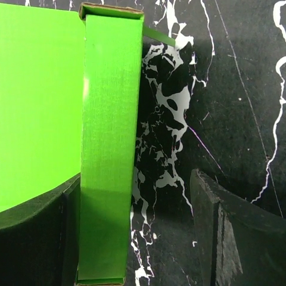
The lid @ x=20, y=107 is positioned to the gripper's left.
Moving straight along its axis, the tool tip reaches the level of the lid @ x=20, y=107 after 3.4 centimetres.
